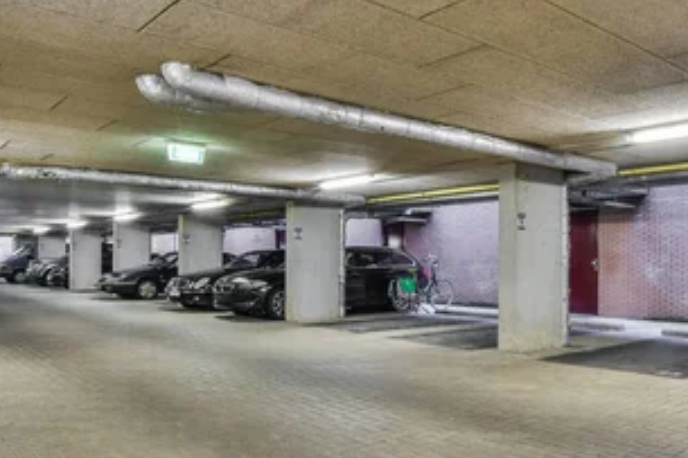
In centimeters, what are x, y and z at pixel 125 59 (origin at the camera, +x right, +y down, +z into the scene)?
(-159, -127, 515)

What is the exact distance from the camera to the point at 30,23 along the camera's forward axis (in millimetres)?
4427

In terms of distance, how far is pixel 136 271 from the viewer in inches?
774

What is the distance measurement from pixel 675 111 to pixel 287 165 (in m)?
6.29

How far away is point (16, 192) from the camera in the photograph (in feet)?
50.9

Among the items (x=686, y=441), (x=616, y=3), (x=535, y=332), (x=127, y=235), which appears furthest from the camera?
(x=127, y=235)

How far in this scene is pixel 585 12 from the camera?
12.1ft

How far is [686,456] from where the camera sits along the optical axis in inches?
159

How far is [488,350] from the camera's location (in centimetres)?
898

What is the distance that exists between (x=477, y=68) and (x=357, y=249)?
1044 centimetres

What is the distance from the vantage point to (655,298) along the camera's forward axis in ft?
41.5

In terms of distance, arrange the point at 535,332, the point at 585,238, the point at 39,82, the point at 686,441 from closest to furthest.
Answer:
the point at 686,441, the point at 39,82, the point at 535,332, the point at 585,238

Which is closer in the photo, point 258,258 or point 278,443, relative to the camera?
point 278,443

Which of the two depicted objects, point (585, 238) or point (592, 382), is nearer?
point (592, 382)

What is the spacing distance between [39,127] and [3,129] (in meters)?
0.53

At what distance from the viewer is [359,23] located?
4160 millimetres

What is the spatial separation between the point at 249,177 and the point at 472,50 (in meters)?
8.24

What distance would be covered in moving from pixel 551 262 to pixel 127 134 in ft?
19.8

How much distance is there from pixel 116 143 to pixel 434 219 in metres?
10.9

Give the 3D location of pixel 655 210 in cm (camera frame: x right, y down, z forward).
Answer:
(660, -39, 1274)

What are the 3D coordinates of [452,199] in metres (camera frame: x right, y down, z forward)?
(2.51, -0.67, 14.39)

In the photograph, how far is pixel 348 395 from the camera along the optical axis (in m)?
6.27
